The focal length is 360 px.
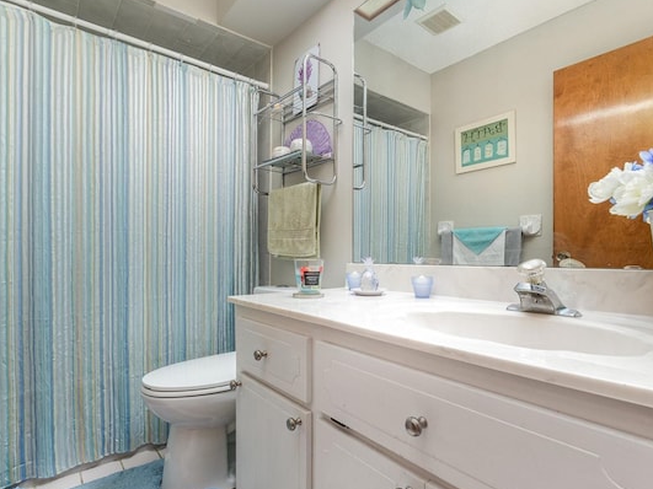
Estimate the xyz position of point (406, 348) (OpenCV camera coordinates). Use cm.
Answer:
(14, 18, 63)

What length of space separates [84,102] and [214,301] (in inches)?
41.6

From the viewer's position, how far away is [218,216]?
1.85 meters

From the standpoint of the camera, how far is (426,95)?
125cm

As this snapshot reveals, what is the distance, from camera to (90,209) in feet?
4.89

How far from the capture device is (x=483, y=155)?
1.09 metres

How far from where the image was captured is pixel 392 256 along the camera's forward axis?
53.7 inches

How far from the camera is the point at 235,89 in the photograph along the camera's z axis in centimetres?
193

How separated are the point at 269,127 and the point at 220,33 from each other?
53 centimetres

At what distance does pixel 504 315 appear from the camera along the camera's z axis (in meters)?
0.85

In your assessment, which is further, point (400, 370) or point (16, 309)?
point (16, 309)

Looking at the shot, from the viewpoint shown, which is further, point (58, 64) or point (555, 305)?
point (58, 64)

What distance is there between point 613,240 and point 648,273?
10 centimetres

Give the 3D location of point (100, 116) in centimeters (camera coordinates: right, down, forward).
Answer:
(-98, -55, 153)

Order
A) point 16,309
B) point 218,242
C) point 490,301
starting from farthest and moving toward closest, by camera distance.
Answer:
1. point 218,242
2. point 16,309
3. point 490,301

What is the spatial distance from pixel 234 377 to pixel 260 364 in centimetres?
39

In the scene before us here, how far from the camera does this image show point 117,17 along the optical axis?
176 cm

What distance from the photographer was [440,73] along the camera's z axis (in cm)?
120

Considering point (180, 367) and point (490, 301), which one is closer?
point (490, 301)

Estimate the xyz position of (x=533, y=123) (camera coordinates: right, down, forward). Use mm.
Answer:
(562, -329, 981)

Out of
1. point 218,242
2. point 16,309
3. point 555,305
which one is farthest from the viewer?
point 218,242

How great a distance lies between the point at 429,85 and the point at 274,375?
3.49 ft

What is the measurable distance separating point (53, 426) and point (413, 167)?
172cm
